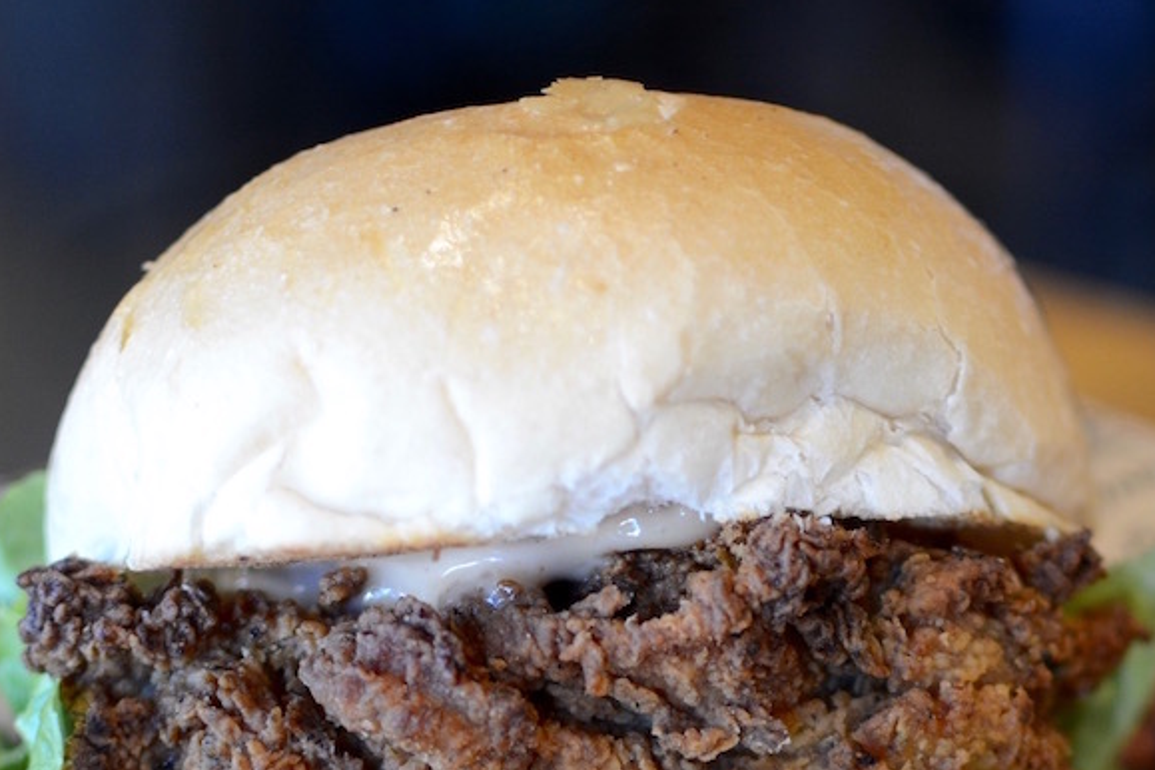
- depth to the top bun seen at <567, 342> (inches): 11.1
- camera depth of the burger seen at <557, 685> (inches): 11.7
- real length of the top bun seen at <567, 342> (inches): 3.7
- the burger stacked filling distance from viewpoint (inches): 11.8
